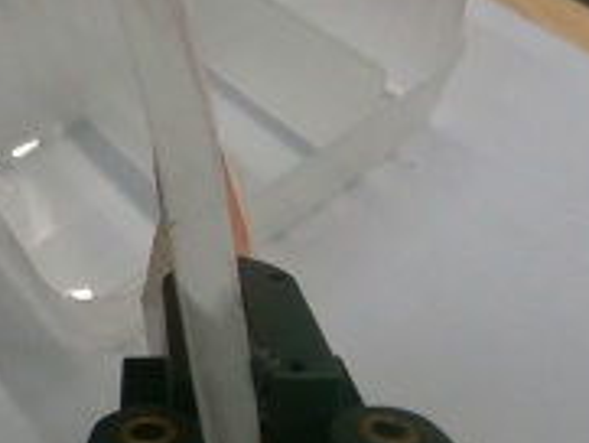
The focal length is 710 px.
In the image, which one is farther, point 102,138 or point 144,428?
point 102,138

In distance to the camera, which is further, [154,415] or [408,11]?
[408,11]

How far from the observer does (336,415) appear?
7.6cm

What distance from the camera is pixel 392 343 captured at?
30.0cm

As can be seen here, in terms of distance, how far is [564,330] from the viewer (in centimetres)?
31.1

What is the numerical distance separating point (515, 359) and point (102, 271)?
6.95 inches

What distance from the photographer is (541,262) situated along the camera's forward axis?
1.091ft

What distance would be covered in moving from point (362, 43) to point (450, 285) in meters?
0.143

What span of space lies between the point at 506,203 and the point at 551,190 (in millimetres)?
23

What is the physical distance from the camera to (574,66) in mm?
417

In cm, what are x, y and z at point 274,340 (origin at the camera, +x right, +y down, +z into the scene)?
(-0.3, 1.4, 8.5)

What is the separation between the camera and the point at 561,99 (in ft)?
1.311

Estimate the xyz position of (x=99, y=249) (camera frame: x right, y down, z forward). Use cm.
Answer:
(-9.0, 1.2, 31.7)

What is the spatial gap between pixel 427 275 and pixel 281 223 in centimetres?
6.7

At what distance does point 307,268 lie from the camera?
0.320m

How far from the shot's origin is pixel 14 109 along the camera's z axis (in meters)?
0.334

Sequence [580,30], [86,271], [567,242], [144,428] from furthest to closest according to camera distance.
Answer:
[580,30], [567,242], [86,271], [144,428]
